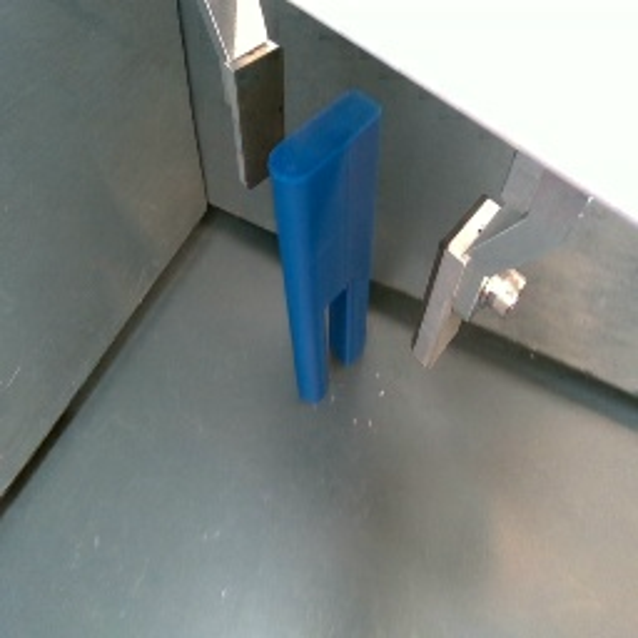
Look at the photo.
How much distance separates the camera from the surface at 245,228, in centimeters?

25 cm from the camera.

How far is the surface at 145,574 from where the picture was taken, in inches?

Roughly 6 in.

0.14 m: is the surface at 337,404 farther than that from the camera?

yep

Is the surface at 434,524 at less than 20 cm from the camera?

yep

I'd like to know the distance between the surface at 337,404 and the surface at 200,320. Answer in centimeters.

Somewhere around 8 cm.

